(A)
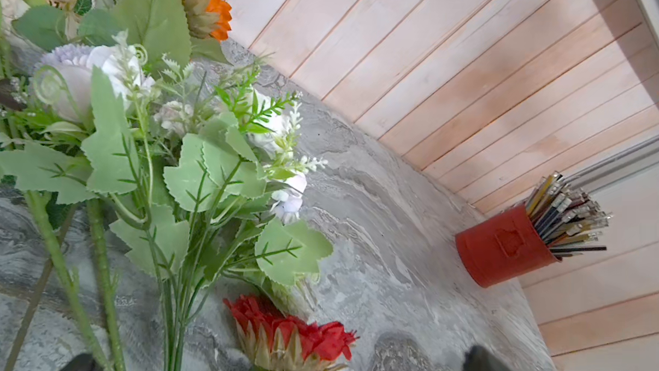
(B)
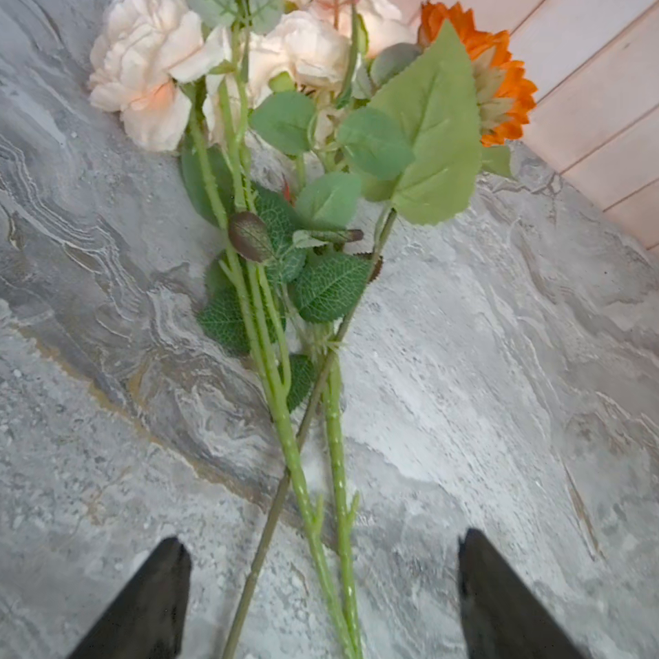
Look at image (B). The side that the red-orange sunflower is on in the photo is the right.
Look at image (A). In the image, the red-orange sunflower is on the left.
